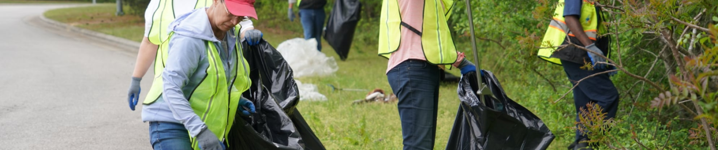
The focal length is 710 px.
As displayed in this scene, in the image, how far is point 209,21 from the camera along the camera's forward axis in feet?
9.04

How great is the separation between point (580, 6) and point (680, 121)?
5.75 feet

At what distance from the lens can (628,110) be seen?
506 cm

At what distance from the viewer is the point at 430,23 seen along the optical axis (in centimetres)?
323

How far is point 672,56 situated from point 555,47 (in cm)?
106

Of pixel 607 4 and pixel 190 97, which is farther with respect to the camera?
pixel 607 4

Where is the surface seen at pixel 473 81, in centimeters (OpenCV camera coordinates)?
(55, 3, 340)

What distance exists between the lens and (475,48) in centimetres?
319

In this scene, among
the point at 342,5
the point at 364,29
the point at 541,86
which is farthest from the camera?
the point at 364,29

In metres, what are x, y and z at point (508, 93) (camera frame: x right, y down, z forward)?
(1.50, 0.18, 7.09)

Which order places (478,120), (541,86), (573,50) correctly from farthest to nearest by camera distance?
(541,86)
(573,50)
(478,120)

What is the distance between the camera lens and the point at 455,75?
8117 millimetres

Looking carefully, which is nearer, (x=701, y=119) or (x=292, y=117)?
(x=701, y=119)

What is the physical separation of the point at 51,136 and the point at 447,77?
4082 mm

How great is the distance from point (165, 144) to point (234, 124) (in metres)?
0.40

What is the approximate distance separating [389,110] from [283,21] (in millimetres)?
9798

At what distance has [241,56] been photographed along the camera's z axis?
301 centimetres

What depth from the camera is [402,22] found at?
3238 millimetres

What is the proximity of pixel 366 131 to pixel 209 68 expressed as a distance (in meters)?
2.61

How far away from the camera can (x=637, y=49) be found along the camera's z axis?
4934 millimetres

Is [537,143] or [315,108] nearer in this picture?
[537,143]

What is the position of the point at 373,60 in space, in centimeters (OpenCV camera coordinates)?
(22, -21, 1057)

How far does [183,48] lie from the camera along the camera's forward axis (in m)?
2.62
